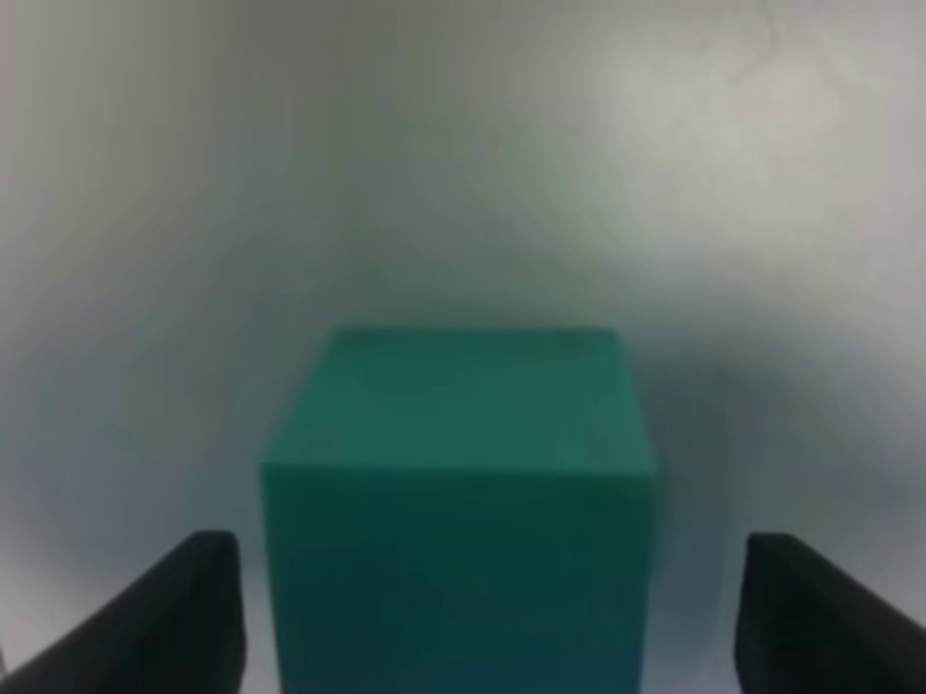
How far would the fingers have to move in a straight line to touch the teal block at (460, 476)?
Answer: That's about 3.2 cm.
